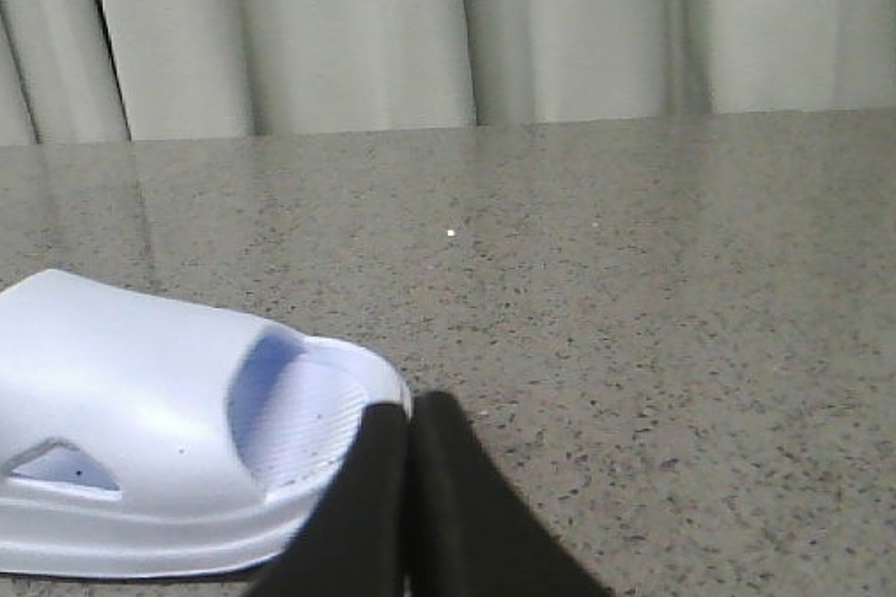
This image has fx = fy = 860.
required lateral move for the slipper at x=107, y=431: Left.
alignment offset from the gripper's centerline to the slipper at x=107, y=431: 0.079 m to the left; 0.059 m down.
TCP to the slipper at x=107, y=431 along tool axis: 0.096 m.
